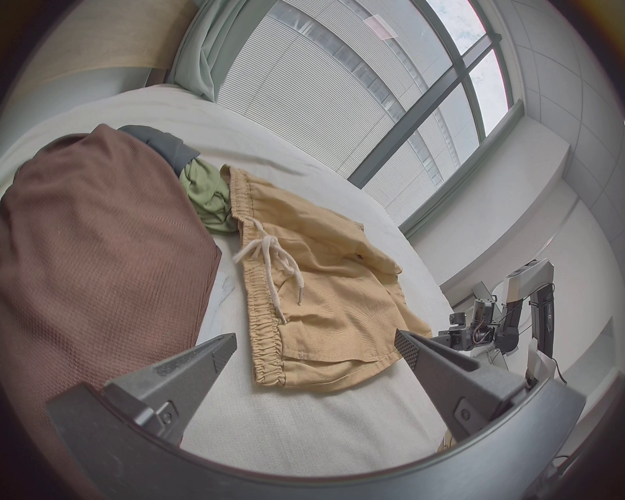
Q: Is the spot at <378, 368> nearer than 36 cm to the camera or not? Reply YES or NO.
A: YES
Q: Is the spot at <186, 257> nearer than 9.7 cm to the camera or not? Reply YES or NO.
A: NO
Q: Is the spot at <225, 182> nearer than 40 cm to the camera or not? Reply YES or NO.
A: YES
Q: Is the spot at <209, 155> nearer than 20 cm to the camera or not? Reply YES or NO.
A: NO
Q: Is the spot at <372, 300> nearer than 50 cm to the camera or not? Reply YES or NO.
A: YES
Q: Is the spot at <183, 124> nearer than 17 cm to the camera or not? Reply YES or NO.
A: NO
